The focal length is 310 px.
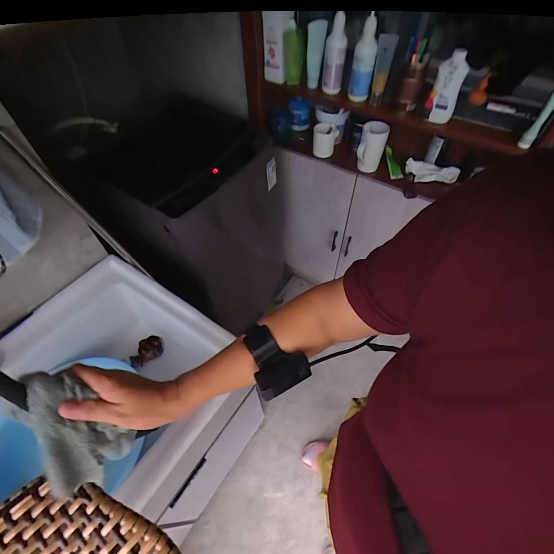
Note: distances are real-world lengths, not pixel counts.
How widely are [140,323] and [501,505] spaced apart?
34.23 inches

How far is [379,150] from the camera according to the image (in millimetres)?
1095

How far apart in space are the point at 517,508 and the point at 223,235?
4.375 ft

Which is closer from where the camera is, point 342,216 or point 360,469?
point 360,469

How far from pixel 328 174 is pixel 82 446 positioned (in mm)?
1030

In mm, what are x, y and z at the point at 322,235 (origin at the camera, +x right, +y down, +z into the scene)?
(205, -190, 1386)

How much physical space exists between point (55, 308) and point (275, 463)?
999 millimetres

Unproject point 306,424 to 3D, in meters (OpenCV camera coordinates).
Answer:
(0.124, 0.620, 1.280)

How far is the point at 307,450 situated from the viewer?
1223 mm

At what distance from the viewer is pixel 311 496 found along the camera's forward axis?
1.169m

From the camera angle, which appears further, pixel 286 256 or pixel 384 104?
pixel 286 256

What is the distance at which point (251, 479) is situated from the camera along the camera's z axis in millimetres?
1211

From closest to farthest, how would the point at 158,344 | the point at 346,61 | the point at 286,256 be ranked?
the point at 158,344 → the point at 346,61 → the point at 286,256

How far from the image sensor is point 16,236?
0.535 meters

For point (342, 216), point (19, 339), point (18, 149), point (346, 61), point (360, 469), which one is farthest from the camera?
point (342, 216)

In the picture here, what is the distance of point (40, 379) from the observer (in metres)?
0.303

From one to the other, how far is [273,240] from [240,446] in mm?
893

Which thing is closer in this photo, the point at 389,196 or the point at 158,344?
the point at 158,344

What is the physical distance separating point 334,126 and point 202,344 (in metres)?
0.922

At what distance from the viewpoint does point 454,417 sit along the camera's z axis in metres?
0.235

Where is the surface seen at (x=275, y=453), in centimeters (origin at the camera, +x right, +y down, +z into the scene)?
(-0.4, 72.9, 126.5)

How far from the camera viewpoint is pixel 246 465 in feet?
4.050

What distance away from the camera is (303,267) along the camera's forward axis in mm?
1625
